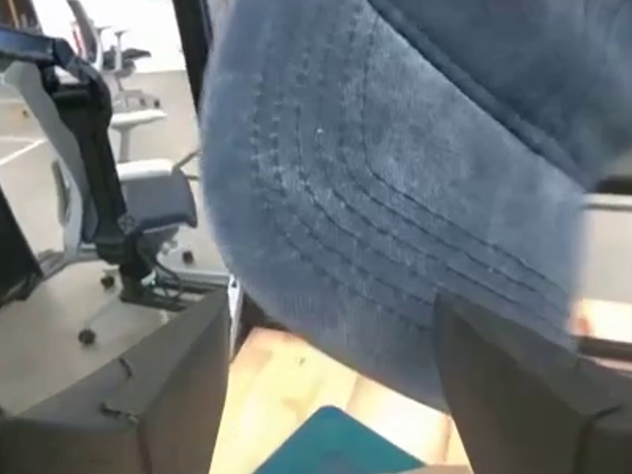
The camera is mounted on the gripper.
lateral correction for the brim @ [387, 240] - 0.012 m to the right
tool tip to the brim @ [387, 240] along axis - 0.012 m
